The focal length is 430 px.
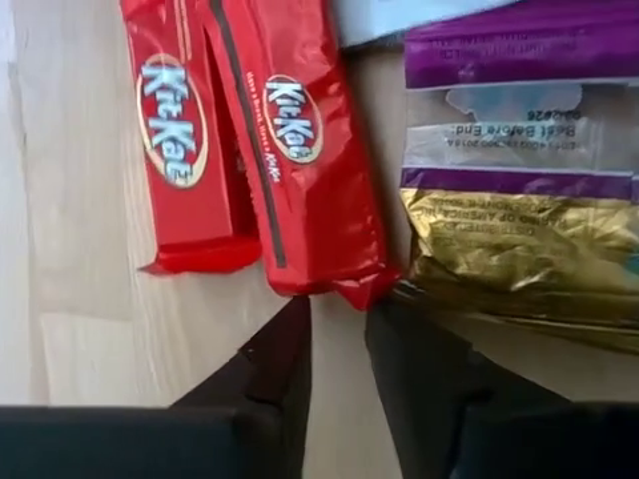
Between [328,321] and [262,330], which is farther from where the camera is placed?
[328,321]

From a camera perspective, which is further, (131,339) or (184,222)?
(131,339)

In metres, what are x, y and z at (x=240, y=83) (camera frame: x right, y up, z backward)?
(-0.019, 0.037, -0.101)

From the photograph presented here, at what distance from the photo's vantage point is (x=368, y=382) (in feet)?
0.38

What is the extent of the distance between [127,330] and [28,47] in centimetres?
10.7

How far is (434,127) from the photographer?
0.09m

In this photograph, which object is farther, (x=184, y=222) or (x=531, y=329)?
(x=184, y=222)

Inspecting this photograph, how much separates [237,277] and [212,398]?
2.72 inches

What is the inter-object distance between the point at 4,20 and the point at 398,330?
6.95 inches

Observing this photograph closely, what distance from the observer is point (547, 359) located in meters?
0.10

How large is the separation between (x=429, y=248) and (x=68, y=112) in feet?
0.43

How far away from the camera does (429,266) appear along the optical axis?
0.307 ft

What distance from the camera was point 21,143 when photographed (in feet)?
0.51

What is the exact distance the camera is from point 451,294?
0.09 metres

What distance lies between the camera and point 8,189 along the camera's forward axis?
15.9cm

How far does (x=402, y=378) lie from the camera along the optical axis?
0.265 ft

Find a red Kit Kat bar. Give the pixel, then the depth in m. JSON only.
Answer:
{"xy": [306, 159], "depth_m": 0.098}

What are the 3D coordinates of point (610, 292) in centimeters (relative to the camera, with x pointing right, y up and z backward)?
(5.4, -1.0, -8.2)
